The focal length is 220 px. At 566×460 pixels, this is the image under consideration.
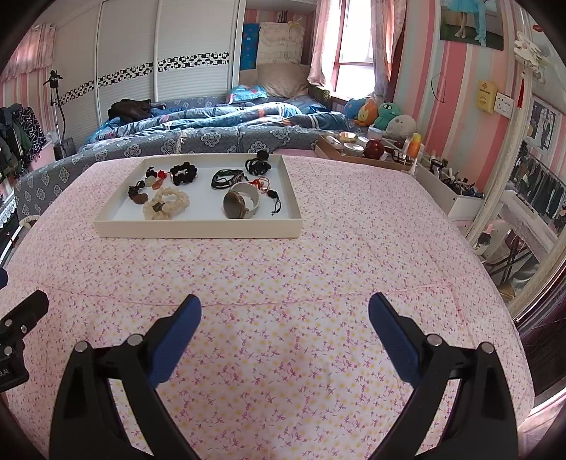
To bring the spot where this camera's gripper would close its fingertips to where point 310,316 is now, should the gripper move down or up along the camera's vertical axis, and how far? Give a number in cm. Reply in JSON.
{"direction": "down", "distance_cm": 5.4}

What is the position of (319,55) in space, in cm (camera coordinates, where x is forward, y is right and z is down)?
(162.3, 35.7, -176.6)

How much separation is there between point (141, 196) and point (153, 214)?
83 mm

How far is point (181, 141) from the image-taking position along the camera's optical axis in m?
0.735

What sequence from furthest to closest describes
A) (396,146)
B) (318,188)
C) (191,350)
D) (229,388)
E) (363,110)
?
(363,110) → (396,146) → (318,188) → (191,350) → (229,388)

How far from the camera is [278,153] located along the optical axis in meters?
0.800

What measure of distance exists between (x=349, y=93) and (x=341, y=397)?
2.368 meters

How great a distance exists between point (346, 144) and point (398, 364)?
733 mm

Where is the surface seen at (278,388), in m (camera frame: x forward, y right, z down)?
(0.160, -0.005, 0.141)

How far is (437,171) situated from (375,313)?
0.770 metres

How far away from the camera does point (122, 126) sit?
1.290 m

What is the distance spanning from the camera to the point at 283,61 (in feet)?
6.896

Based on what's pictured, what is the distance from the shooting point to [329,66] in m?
1.691

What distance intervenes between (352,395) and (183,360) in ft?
0.539

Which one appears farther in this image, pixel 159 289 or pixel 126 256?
pixel 126 256

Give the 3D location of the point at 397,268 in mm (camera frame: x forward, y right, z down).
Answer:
(288, 167, 53)

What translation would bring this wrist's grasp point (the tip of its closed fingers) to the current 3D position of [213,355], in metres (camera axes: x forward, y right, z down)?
(0.048, -0.068, 0.081)

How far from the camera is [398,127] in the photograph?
0.925 meters

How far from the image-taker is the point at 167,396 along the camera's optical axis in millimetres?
135

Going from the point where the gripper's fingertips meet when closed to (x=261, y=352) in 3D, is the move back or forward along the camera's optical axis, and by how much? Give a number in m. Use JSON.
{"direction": "forward", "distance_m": 0.058}

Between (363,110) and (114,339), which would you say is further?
(363,110)

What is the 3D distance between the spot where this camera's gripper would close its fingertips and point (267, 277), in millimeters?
132

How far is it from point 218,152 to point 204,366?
79.6cm

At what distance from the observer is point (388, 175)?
546 millimetres

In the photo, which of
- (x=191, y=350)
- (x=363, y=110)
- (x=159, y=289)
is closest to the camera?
(x=191, y=350)

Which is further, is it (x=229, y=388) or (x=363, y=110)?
(x=363, y=110)

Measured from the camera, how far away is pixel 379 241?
33.0 centimetres
